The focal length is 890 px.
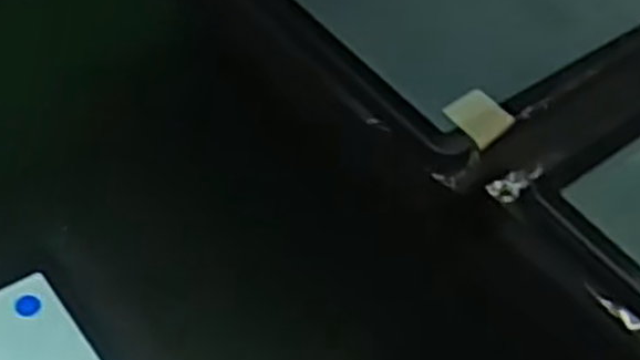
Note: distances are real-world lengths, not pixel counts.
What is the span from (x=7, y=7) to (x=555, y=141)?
0.380m

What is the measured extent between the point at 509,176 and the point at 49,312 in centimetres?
18.4

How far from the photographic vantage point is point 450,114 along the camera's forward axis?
34.9 centimetres

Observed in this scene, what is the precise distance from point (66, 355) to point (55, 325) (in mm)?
13

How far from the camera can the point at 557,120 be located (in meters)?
0.364

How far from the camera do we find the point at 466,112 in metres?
0.351

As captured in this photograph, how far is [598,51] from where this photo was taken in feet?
1.308

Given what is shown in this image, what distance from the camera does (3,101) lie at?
56.0 centimetres

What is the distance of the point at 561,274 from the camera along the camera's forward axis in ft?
1.086

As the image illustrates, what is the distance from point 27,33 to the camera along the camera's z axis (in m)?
0.569

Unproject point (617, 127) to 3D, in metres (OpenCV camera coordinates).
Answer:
(0.122, -0.022, 0.371)

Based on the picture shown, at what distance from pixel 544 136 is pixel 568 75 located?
39mm

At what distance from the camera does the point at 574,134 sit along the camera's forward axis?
0.363m

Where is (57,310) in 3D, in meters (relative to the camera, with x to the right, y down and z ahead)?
(-0.101, 0.050, 0.336)

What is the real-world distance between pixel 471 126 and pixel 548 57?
68 mm

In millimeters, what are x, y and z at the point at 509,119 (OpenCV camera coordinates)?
(75, -24, 356)

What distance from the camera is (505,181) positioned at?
34.5 cm
